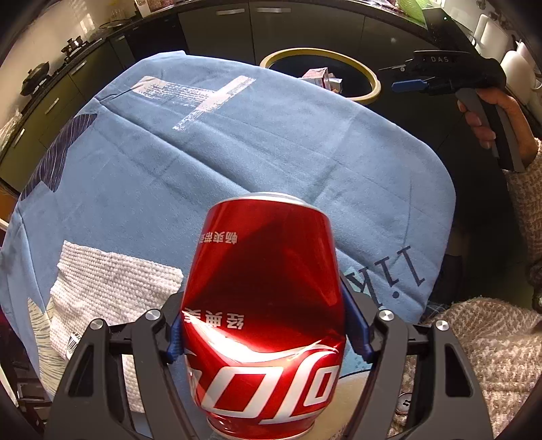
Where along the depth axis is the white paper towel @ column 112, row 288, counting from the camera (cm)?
13.3
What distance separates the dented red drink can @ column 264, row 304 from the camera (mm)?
74
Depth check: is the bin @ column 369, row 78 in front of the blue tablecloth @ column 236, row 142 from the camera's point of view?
No.
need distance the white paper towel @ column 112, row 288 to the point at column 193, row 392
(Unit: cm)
12.7
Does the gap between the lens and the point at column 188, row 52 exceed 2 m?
No.
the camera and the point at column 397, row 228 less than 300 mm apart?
Yes.
